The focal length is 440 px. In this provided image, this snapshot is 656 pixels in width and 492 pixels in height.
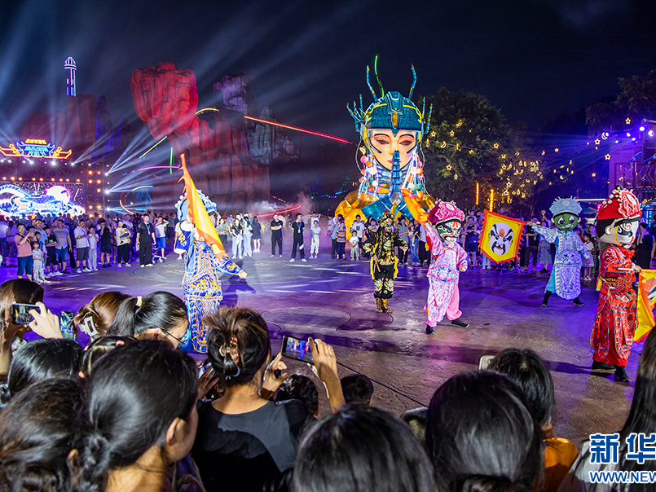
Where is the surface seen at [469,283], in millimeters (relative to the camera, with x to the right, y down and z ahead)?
(3869, 1010, 11926)

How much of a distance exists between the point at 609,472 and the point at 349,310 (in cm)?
704

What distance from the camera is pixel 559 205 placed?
8.63 m

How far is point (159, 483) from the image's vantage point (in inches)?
57.8

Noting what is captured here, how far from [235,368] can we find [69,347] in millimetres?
852

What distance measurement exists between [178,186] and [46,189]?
10315 mm

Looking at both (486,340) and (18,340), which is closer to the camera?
(18,340)

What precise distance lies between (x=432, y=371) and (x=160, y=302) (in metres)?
3.53

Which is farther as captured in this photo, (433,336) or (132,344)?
(433,336)

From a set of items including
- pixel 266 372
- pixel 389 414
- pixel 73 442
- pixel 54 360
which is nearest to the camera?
pixel 389 414

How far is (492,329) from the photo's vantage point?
7.29 m

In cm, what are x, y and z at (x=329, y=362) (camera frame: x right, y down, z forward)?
(1, 53, 203)

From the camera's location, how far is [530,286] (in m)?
11.3

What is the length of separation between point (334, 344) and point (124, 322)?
392 cm

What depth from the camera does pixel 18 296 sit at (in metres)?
3.37

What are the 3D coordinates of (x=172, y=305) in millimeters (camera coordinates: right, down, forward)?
(-1068, 412, 3076)

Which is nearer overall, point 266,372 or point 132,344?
point 132,344

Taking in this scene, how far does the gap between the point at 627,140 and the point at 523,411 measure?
116 feet

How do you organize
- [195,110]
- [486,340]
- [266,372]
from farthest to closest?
[195,110]
[486,340]
[266,372]

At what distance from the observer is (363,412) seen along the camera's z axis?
1.10 metres

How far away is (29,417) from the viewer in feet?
4.52

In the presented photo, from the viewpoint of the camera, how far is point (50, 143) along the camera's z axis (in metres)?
35.5

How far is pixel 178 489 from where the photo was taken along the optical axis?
5.49ft
